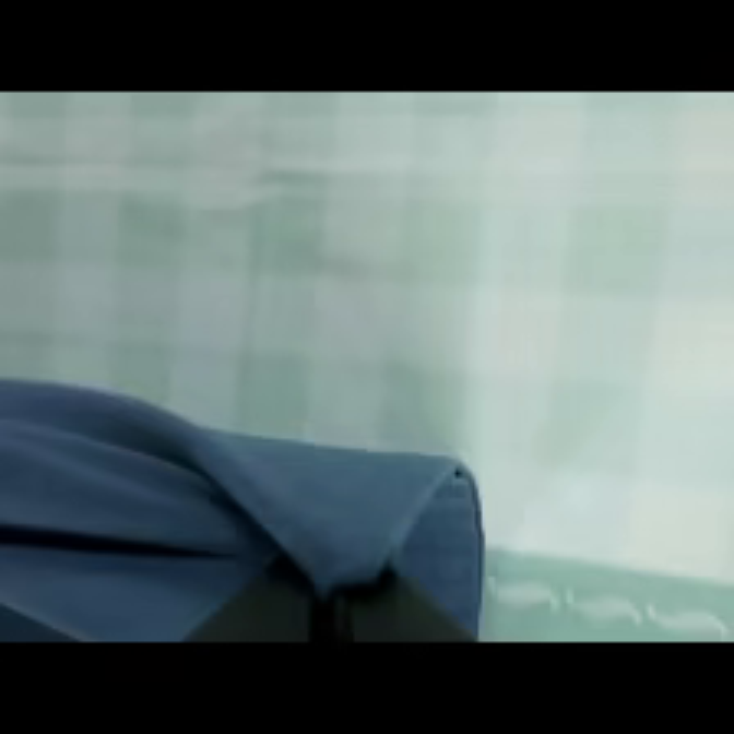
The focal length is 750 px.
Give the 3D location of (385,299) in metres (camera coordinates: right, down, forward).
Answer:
(0.034, -0.055, 0.380)

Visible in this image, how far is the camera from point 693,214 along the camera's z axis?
338 millimetres

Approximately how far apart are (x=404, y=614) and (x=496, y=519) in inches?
9.23

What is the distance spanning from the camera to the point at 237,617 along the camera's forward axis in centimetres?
14.0

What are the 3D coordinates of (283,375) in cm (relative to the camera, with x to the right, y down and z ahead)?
(-1.9, -1.7, 39.5)

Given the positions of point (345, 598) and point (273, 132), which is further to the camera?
point (273, 132)

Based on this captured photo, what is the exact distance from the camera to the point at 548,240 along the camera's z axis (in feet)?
1.177

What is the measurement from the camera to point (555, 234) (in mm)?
358

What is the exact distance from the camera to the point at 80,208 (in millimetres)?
430

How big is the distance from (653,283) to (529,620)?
0.552ft

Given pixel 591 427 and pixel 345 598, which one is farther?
pixel 591 427

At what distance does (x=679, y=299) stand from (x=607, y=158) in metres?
0.073

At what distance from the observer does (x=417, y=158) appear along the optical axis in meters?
0.373

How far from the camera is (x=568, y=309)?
35.5 cm

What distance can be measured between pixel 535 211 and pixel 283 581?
0.869ft

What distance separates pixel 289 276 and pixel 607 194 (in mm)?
159

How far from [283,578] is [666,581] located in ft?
0.820

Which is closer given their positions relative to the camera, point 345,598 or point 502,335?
point 345,598

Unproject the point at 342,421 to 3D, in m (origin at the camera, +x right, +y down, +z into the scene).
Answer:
(0.012, 0.007, 0.386)

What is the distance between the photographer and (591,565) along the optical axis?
0.352 meters

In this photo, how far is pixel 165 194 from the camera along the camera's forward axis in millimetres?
415
